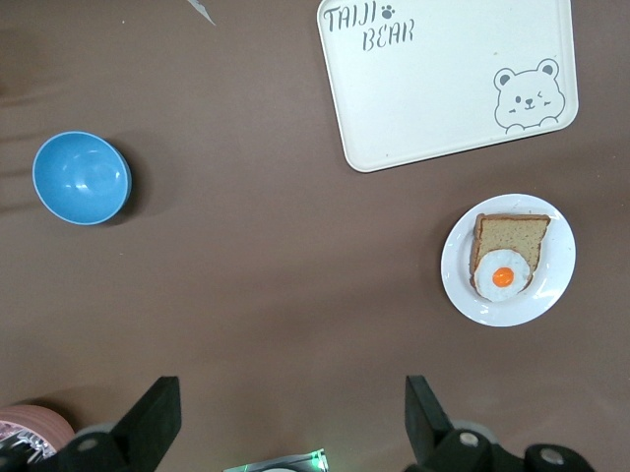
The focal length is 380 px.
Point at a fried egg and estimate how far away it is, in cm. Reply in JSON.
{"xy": [502, 274], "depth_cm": 61.6}
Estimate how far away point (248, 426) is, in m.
0.690
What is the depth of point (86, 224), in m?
0.613
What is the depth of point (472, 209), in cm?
59.5
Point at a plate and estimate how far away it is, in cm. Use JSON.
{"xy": [552, 275], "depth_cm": 62.5}
